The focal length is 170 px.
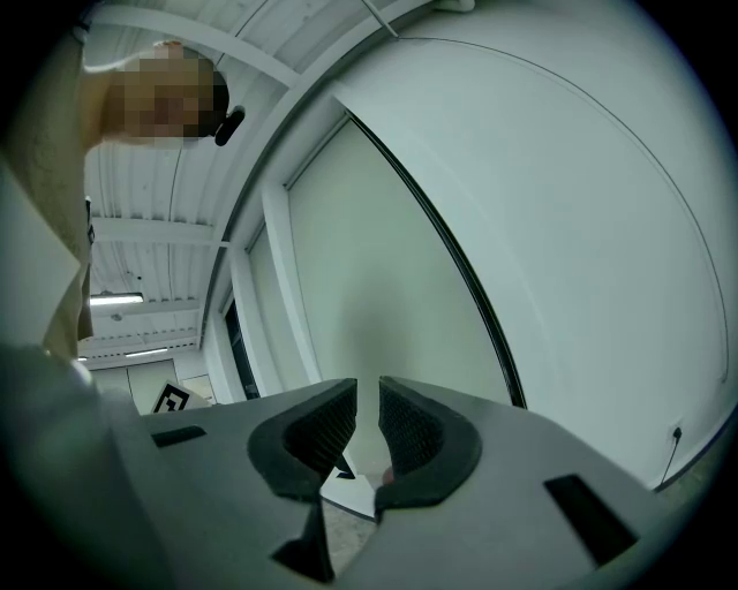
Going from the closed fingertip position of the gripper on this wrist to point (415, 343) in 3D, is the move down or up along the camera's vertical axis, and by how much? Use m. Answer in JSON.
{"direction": "down", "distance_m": 0.135}

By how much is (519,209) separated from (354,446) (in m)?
1.207

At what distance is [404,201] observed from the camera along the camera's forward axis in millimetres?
654

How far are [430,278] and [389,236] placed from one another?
0.242m

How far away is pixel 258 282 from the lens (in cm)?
153.7

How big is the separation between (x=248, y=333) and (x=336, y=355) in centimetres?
110.1

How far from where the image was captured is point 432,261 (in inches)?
23.21

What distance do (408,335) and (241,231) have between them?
183.3 cm

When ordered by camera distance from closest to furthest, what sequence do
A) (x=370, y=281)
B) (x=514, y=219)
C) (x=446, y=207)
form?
(x=514, y=219) < (x=446, y=207) < (x=370, y=281)

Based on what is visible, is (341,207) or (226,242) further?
(226,242)

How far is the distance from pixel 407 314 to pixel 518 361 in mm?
386

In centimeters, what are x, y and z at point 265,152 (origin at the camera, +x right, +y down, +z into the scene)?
(-82.2, -115.5, 108.9)

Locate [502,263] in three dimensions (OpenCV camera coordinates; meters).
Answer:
(0.351, -0.076, 0.379)

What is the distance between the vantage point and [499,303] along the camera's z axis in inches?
15.27

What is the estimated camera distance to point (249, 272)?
5.403ft

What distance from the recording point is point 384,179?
27.95 inches

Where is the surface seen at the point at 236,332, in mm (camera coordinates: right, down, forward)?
(-1999, 619, 2321)

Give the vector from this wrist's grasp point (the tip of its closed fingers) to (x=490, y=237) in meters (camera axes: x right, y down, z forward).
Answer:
(0.336, -0.197, 0.285)

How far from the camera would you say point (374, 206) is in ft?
2.412

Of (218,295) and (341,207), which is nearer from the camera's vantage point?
(341,207)

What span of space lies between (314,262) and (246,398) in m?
2.903

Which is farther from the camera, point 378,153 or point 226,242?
point 226,242

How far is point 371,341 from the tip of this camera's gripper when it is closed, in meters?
0.631

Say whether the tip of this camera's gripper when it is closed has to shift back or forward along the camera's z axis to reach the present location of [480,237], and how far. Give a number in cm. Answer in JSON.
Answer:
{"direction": "forward", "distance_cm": 30.1}

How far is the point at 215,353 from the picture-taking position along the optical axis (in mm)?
2542

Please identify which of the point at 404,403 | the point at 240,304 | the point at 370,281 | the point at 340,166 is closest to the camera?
the point at 404,403

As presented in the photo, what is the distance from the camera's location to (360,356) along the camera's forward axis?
748mm
